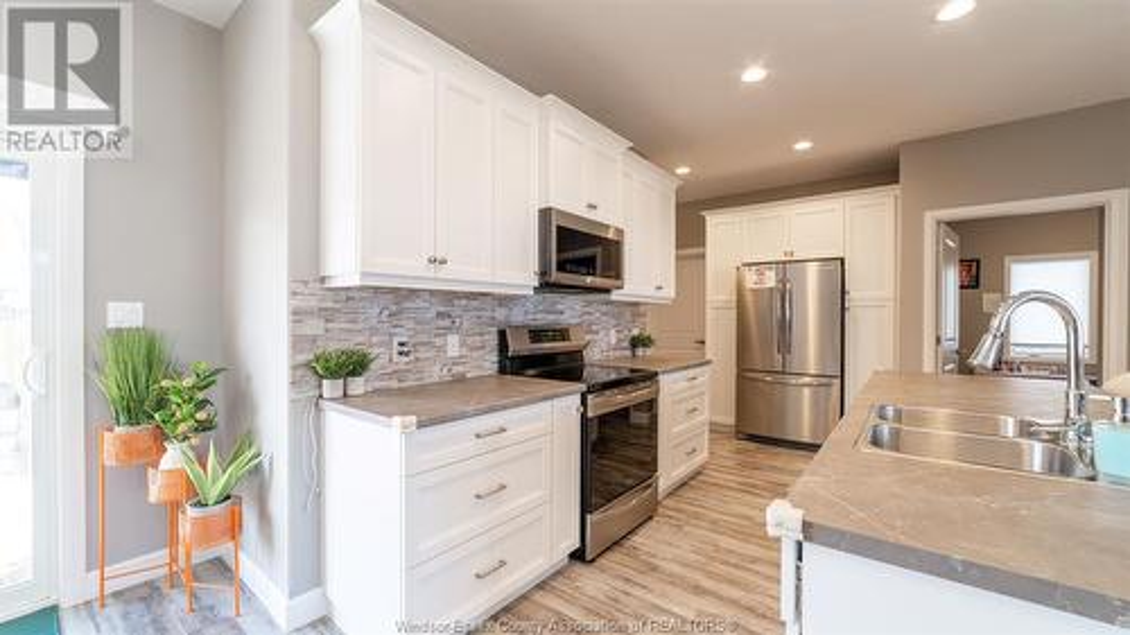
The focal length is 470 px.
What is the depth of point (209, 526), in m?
1.911
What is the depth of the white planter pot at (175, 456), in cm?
196.7
